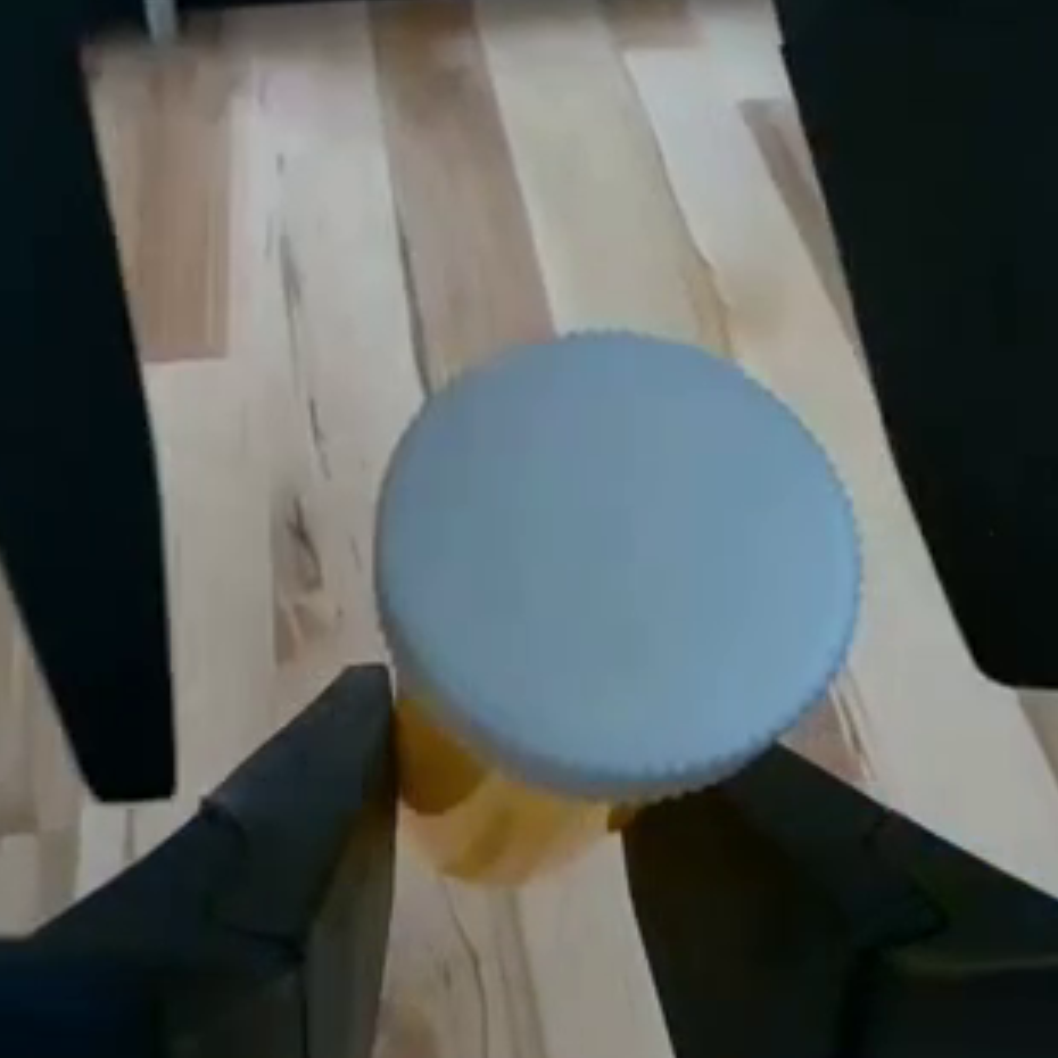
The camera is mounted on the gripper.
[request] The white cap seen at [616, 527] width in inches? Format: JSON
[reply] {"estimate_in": 1.1}
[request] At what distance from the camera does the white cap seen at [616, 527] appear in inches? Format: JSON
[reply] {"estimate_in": 2.6}
